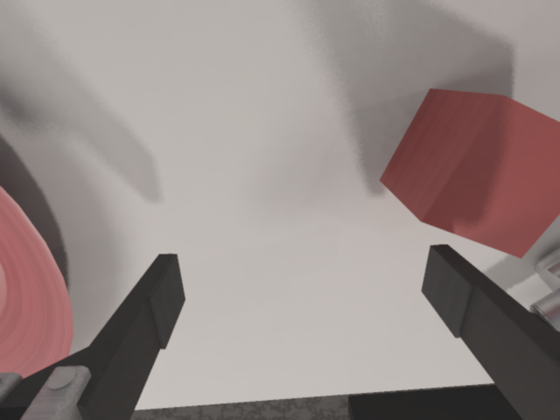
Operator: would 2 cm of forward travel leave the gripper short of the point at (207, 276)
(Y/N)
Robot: Y
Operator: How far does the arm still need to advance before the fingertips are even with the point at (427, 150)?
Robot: around 0.014 m
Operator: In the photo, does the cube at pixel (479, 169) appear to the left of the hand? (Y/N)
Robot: N
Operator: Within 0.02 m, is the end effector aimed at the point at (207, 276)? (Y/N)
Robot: N
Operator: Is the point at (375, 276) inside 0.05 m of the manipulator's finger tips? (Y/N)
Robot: N
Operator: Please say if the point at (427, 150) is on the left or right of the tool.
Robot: right
